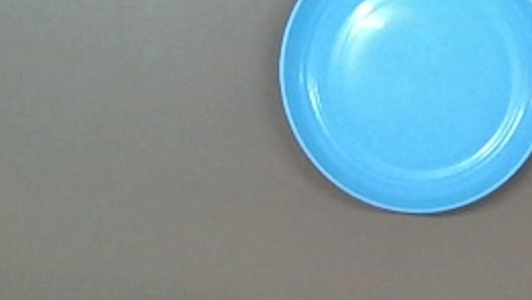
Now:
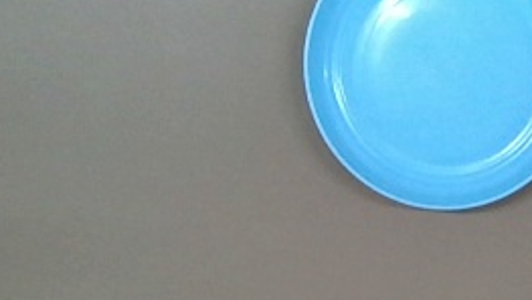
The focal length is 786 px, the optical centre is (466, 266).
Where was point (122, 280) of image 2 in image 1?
[95, 282]
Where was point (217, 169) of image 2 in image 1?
[192, 171]
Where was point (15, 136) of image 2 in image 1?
out of view
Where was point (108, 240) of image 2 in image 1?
[82, 241]
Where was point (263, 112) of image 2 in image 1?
[239, 116]
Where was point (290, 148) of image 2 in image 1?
[265, 152]
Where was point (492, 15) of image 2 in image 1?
[464, 24]
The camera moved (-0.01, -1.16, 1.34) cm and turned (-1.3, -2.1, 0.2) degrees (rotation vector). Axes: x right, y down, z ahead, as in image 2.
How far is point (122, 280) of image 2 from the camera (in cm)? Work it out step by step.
Match in image 1: (95, 282)
Lens distortion: small
With the camera's turn undone = (95, 282) rotated by (1.3, 2.1, -0.2) degrees = (130, 265)
Shift in y = 265 - 280 = -15 px
Pixels from centre = 265 - 266 = -1 px
Depth = (focal length × move down - pixels from centre × move ahead) / shift = (786 × (-1.16) - (-1) × 1.34) / (-15) = (-911.76 - (-1.34)) / (-15) = -910.42 / (-15) = 60.7 cm
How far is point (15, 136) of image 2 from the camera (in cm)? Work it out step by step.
Match in image 1: out of view, so can't triangulate
Depth ≈ 59.1 cm
